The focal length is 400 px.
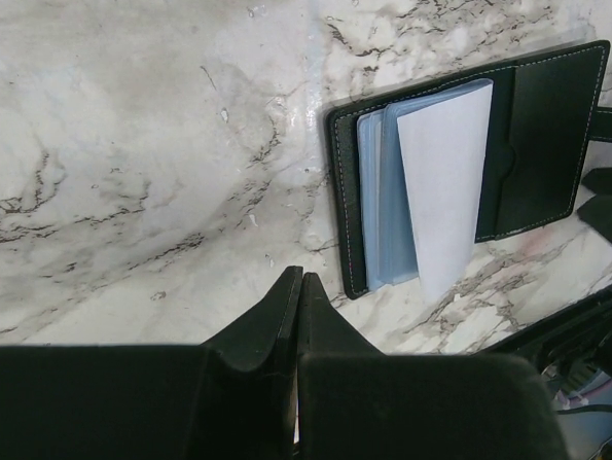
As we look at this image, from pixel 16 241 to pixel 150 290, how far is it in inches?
1.98

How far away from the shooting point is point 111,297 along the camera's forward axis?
6.41 inches

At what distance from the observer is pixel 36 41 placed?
11.7cm

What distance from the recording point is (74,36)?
0.120m

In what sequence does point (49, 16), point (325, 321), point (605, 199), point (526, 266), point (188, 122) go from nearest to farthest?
1. point (325, 321)
2. point (49, 16)
3. point (188, 122)
4. point (605, 199)
5. point (526, 266)

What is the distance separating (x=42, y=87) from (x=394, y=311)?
0.206m

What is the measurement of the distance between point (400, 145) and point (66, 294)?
0.482ft

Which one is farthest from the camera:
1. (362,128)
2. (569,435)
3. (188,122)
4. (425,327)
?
(569,435)

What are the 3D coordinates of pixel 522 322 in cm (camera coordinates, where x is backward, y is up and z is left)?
(-33.1, -7.8, -18.1)

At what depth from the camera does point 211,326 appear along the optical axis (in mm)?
191

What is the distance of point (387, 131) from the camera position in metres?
0.171

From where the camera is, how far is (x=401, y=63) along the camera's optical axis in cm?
17.0

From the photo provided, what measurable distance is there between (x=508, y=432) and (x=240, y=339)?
0.062m

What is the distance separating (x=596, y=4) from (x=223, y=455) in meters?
0.265

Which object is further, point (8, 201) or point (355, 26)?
point (355, 26)

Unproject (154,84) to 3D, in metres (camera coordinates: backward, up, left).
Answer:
(-0.135, 0.048, 0.050)

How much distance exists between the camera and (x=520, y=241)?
27.3cm

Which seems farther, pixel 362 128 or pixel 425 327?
pixel 425 327

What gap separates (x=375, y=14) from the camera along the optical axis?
0.511ft

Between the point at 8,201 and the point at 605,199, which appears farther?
the point at 605,199

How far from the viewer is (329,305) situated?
0.350 ft

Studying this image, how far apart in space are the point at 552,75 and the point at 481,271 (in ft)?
0.420

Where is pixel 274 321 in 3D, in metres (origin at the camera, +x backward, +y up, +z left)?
(-0.093, -0.021, 0.007)
